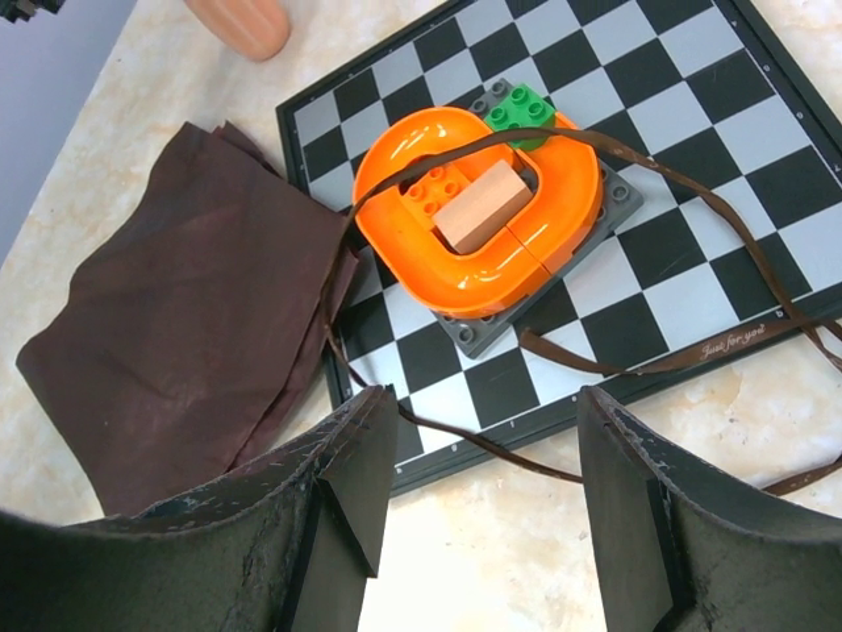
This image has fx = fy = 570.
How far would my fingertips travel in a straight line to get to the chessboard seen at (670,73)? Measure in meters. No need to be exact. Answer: 0.26 m
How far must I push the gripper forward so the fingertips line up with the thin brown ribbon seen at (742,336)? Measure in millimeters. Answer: 84 mm
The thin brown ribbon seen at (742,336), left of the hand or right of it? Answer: Right
